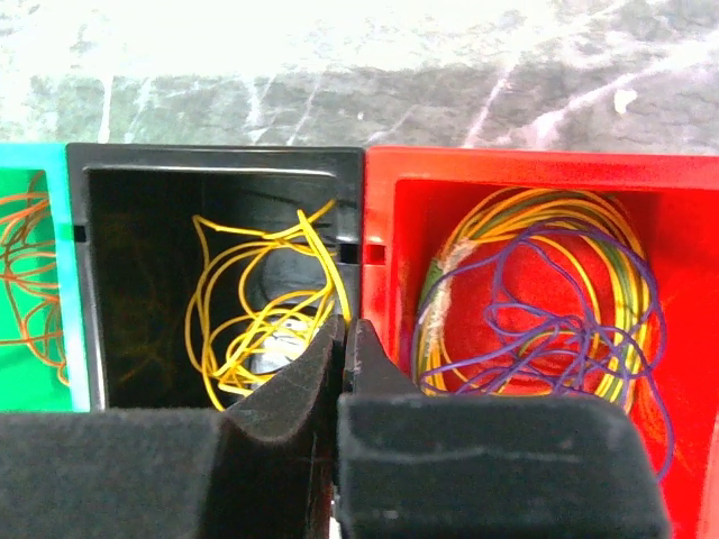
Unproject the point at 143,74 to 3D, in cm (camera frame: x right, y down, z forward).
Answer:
(-11.6, -10.5, 26.3)

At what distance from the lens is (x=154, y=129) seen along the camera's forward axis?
0.878ft

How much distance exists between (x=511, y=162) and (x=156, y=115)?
8.01 inches

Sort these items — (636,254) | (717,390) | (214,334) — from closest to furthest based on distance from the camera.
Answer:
(717,390) < (636,254) < (214,334)

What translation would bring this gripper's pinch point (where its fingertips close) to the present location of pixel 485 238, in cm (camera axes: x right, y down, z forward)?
(5.6, -3.1, 5.8)

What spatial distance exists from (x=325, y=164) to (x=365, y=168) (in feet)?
0.04

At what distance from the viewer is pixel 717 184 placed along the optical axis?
13.2cm

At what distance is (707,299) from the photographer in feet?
0.50

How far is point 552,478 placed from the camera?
0.101 feet

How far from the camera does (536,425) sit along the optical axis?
3.3 cm

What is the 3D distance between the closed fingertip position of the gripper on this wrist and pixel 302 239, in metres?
0.11

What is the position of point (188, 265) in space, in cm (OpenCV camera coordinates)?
(-8.9, -0.2, 25.6)

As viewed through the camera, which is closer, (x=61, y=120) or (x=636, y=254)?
(x=636, y=254)

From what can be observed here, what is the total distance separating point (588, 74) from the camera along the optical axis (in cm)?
20.3

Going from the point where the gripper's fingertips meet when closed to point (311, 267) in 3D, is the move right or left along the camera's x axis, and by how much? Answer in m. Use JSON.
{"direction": "left", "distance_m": 0.022}

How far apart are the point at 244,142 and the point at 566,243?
0.17m

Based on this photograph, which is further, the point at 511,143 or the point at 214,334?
the point at 214,334

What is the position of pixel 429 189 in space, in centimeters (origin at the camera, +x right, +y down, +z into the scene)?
(3.0, -3.4, 20.4)

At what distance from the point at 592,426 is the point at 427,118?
0.21 m

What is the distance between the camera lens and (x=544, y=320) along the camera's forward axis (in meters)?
0.22

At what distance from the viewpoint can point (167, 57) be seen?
0.26 metres

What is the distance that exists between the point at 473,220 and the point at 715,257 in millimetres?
88

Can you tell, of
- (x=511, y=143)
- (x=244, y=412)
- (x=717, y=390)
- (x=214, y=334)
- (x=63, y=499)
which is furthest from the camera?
(x=214, y=334)

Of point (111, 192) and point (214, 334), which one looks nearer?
point (111, 192)

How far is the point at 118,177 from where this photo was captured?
203mm

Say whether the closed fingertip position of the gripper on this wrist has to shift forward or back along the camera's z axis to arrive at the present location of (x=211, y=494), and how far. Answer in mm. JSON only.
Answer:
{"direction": "back", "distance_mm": 116}
